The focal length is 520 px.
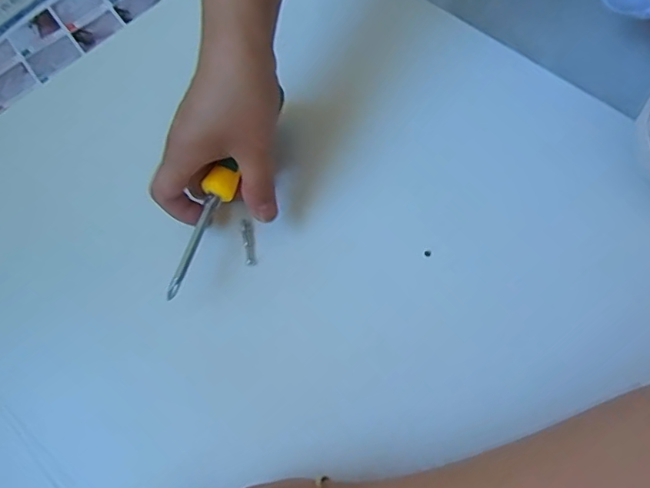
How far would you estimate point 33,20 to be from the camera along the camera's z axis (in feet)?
1.889

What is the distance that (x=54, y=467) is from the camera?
0.467 metres

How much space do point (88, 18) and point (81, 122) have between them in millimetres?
173

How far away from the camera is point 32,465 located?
46.4 centimetres

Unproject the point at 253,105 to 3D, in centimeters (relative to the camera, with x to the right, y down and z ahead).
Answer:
(-4.2, -8.3, 30.8)

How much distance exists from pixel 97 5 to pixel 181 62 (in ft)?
0.517

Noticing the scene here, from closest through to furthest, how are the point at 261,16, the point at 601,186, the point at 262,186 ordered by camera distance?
the point at 261,16, the point at 262,186, the point at 601,186

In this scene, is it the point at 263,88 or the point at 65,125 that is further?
the point at 65,125

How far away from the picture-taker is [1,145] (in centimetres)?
43.7

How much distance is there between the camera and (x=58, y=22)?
1.865 feet

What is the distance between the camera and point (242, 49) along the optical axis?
0.294 meters

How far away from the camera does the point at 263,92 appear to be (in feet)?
1.013

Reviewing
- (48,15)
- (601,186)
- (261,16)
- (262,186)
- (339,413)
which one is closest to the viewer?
(261,16)

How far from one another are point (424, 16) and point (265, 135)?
0.196 m

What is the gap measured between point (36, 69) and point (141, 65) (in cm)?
15.7

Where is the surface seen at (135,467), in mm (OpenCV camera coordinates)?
(-172, 204, 475)

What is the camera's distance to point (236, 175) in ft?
1.144

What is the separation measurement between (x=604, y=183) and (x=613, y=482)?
0.276m

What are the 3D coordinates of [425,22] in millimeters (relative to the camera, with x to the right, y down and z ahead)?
(81, -179, 418)

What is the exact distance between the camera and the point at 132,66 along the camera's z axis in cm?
47.2

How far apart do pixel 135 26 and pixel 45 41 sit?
166mm

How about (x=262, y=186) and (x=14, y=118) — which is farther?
(x=14, y=118)
